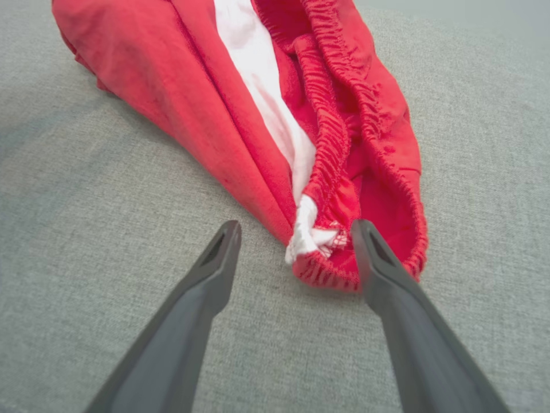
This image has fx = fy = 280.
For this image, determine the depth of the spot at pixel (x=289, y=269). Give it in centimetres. It's roughly 12.4 centimetres from the lens.
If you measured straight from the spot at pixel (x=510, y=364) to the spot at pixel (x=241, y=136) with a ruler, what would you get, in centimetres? Roughly 14.1 centimetres in a straight line.
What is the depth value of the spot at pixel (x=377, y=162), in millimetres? It's 124 millimetres away.
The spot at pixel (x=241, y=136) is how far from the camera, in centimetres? 12.5 centimetres, roughly.
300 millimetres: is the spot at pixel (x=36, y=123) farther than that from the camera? no
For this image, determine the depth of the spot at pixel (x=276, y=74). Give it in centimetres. The camera is 14.8 centimetres from the spot at pixel (x=276, y=74).
